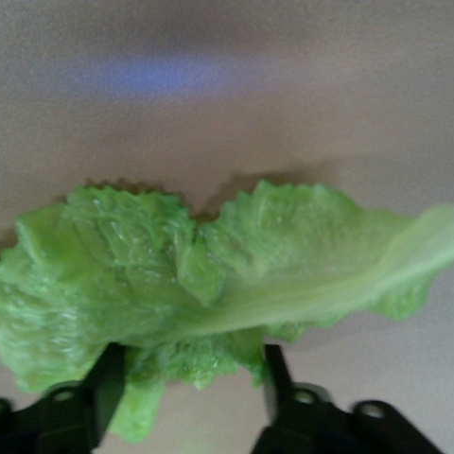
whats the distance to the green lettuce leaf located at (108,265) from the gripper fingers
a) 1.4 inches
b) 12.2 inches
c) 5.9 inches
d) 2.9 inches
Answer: d) 2.9 inches
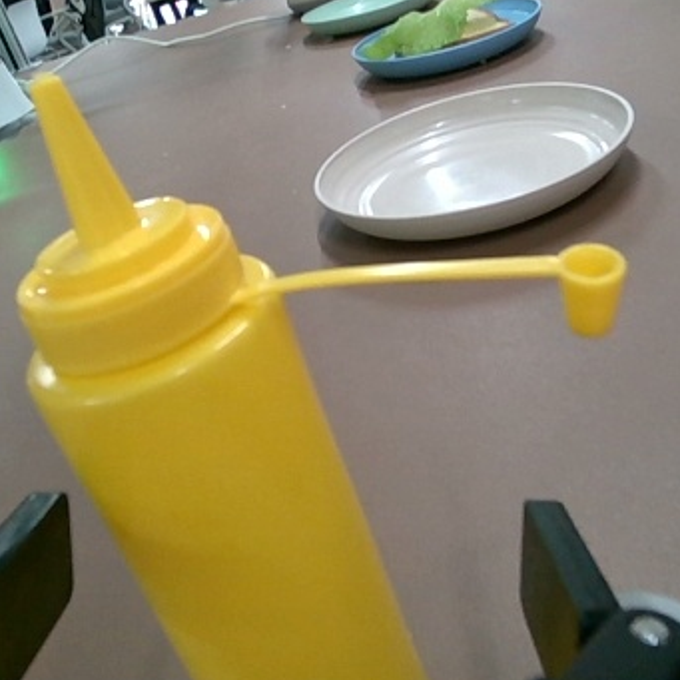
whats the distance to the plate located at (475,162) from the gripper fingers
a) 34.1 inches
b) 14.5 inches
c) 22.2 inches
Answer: b) 14.5 inches
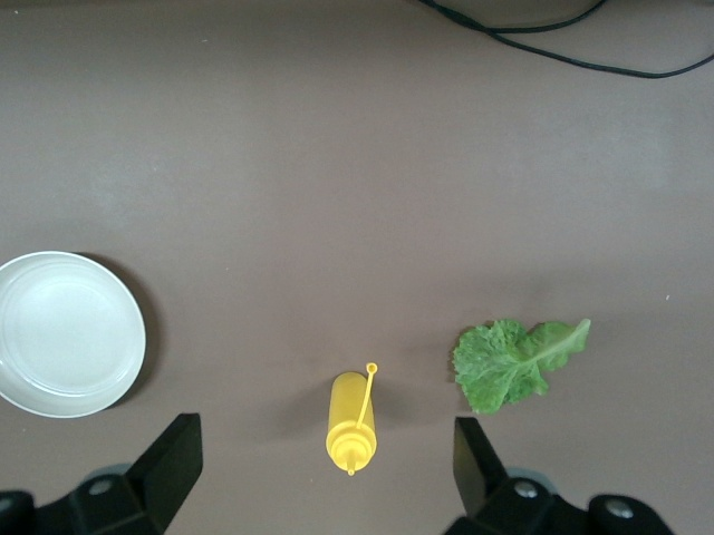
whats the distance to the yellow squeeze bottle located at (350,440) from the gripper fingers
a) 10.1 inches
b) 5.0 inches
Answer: a) 10.1 inches
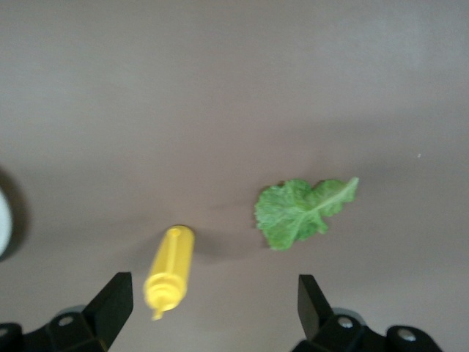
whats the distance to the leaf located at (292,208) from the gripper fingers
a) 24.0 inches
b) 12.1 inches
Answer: b) 12.1 inches
